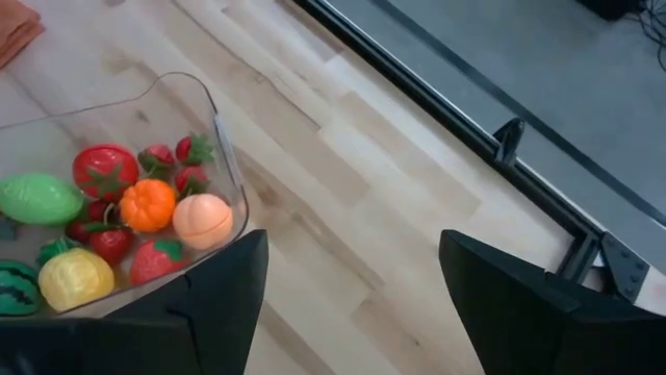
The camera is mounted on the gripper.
Does the peach-coloured ball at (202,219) come in narrower than 2 cm? (Y/N)
Answer: N.
Given that the peach-coloured ball won't move, must the watermelon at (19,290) go left or right to reach it?
Answer: Right.
From the camera's view, to reach the green fruit at (40,201), which way must the peach-coloured ball travel horizontally?
Answer: Left.
Should the watermelon go down or up in the frame in order to reach the peach-coloured ball?
Answer: Up.
Looking at the frame, which way is the green fruit at (40,201) from the watermelon, up or down?
Answer: Up.
